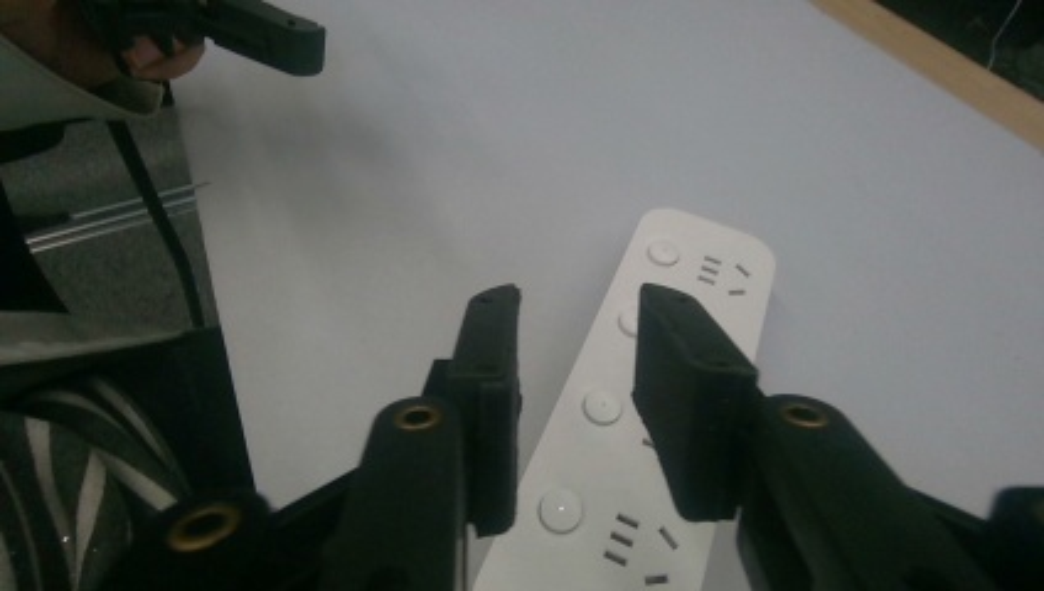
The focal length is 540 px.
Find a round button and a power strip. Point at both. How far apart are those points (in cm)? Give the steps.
Round button: at (560, 501), depth ~ 18.4 cm
Power strip: at (599, 535), depth ~ 18.0 cm
Difference across the image ~ 1.7 cm
Depth difference = 18.4 - 18.0 = 0.4 cm
Total distance = sqrt(difference across the image**2 + depth difference**2) = sqrt(1.7**2 + 0.4**2) = 1.7 cm
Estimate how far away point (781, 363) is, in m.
0.260
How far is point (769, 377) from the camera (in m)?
0.254
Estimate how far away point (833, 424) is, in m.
0.067
